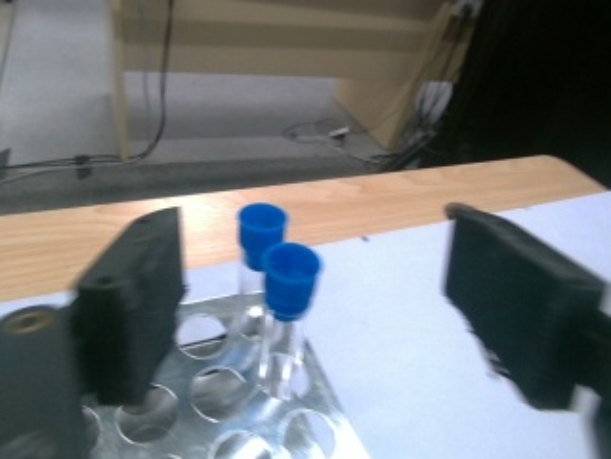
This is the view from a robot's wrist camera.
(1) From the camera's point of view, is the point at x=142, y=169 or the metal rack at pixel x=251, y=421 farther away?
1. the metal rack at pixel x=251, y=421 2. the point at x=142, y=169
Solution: 2
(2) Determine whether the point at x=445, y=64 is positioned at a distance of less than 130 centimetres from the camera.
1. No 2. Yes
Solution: 1
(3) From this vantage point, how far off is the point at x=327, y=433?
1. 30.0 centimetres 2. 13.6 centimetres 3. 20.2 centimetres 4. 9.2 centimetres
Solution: 2
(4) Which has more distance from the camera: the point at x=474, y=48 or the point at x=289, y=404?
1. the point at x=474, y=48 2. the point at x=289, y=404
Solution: 1
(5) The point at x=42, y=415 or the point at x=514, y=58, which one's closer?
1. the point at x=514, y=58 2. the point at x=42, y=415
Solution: 2
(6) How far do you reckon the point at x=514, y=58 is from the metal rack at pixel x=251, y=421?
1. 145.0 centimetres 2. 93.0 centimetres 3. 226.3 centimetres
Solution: 1
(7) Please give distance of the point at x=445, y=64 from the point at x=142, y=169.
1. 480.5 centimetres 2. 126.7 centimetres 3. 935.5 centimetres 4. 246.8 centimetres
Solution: 2
